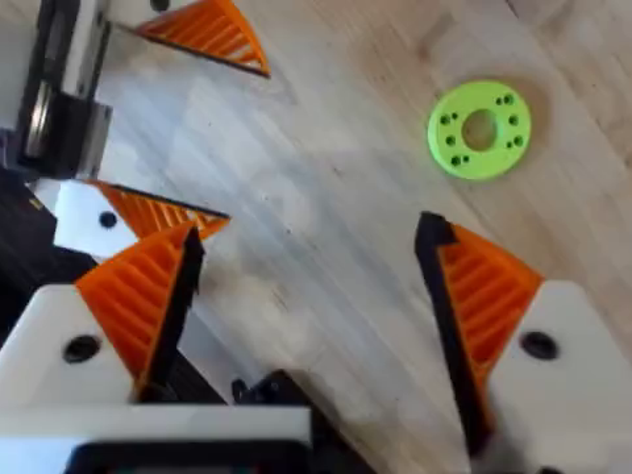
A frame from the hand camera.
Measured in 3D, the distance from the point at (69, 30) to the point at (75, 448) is 22.0 centimetres.
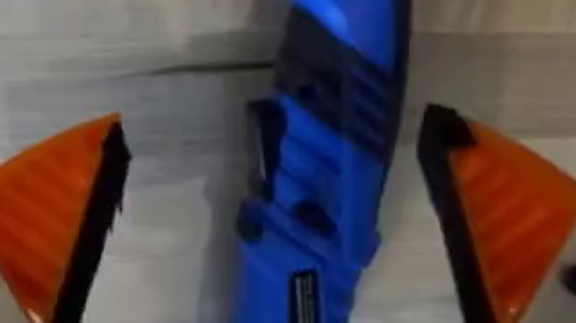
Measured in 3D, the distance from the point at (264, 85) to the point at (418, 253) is 11.1 centimetres.
